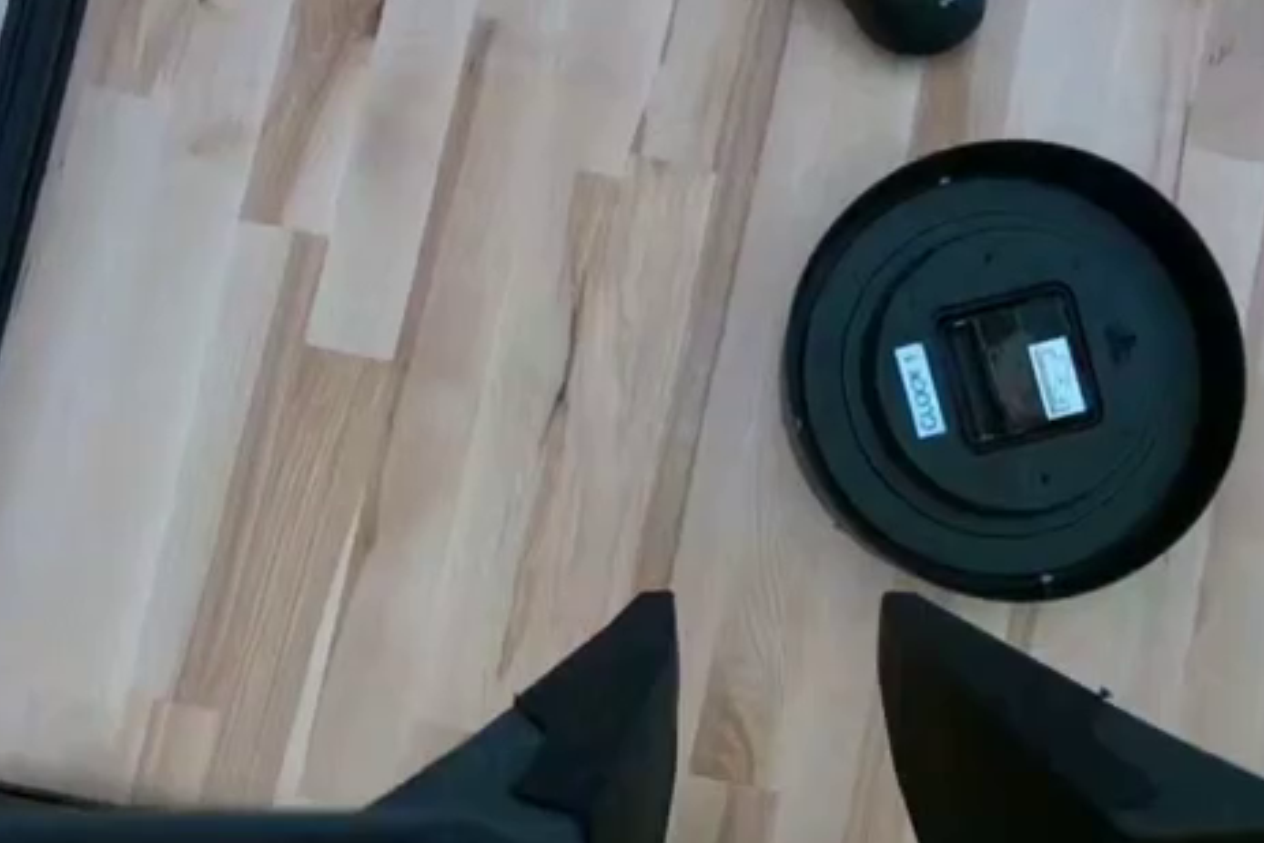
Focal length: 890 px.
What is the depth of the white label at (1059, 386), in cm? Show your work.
Physical size ≈ 3.4 cm
Endpoints: (1047, 343), (1068, 416)
Size in the image = √((1068 − 1047)² + (416 − 343)²) = 76 px
Depth = focal length × physical size / size in the image = 890 × 3.4 / 76 = 39.8 cm
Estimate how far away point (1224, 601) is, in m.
0.42
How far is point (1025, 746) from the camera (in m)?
0.07
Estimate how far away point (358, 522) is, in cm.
41.1
